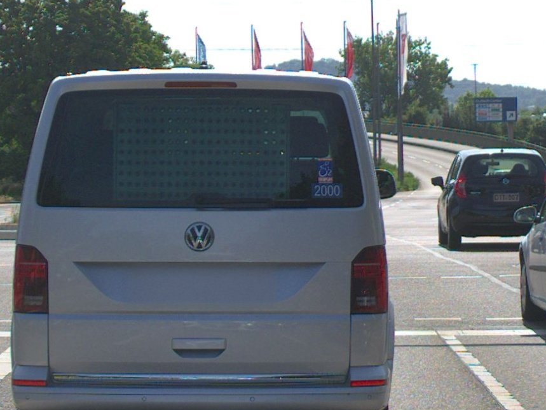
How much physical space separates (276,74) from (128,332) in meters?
1.37

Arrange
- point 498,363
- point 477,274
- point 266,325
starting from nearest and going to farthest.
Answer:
point 266,325 < point 498,363 < point 477,274

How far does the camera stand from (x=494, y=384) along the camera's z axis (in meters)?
14.4

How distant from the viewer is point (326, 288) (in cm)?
977

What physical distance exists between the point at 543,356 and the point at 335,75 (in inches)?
251

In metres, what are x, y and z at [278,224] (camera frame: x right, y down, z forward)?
(0.02, 0.09, 9.82)

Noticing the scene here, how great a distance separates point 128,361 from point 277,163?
1.12 meters

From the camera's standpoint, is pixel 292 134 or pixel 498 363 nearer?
pixel 292 134

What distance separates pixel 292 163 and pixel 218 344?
0.89 metres

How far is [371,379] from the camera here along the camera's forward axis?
982 cm

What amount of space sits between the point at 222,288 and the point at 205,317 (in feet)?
0.63

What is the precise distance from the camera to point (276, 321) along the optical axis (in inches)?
386

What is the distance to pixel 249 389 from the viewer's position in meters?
9.59

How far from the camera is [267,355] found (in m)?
9.78

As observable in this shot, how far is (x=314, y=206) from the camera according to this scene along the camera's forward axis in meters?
9.86

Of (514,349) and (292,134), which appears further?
(514,349)

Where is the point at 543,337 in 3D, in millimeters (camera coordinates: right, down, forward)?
(2219, 1076, 17896)

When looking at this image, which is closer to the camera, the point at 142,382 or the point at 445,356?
the point at 142,382

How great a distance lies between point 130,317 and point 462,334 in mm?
8656

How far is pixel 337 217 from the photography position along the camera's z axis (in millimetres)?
9815

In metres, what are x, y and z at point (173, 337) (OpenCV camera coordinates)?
(-0.45, 0.59, 9.79)

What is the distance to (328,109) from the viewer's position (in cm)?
987

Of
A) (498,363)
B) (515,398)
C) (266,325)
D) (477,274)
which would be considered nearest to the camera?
(266,325)
